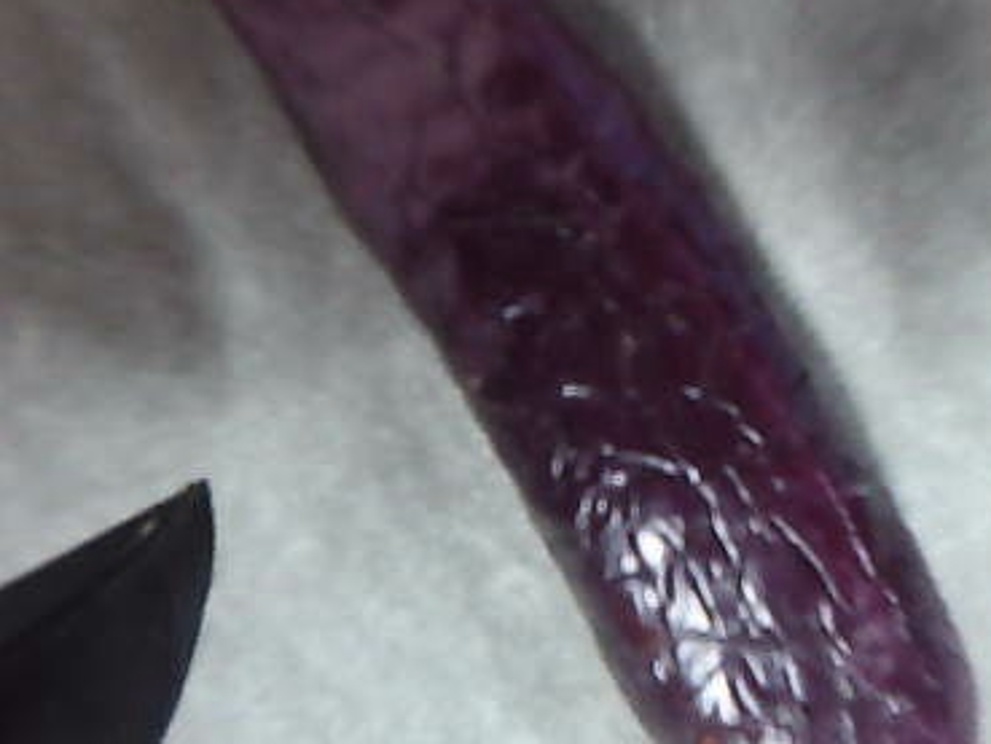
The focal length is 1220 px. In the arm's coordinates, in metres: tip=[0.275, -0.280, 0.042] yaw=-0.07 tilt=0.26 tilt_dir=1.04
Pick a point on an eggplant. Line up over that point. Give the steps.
Eggplant: pixel (600, 409)
Spot straight below the gripper: (618, 519)
Error right in the image: about -0.003 m
Error up in the image: about 0.014 m
Image right, in the arm's axes = (cos(yaw), sin(yaw)) = (cos(-0.07), sin(-0.07)) = (0.998, -0.070)
Image up, in the arm's axes = (-sin(yaw), cos(yaw)) = (0.070, 0.998)
Move = error right * image right + error up * image up = -0.003 * (0.998, -0.070) + 0.014 * (0.070, 0.998) = (-0.002, 0.014) m
New position = tip + move = (0.275, -0.280) + (-0.002, 0.014) = (0.273, -0.266) m
Length of the move = sqrt((-0.002)^2 + 0.014^2) = 0.014 m
Lined up before the move (within 0.02 m)? 0.014 < 0.02, so yes
